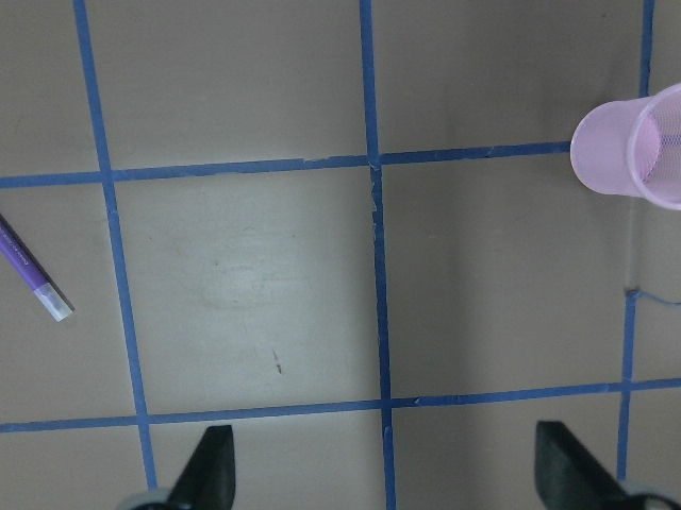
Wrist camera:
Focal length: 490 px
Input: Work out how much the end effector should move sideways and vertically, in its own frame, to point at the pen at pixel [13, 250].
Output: Left: 313 mm, up: 33 mm
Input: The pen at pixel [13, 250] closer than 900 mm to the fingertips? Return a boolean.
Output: True
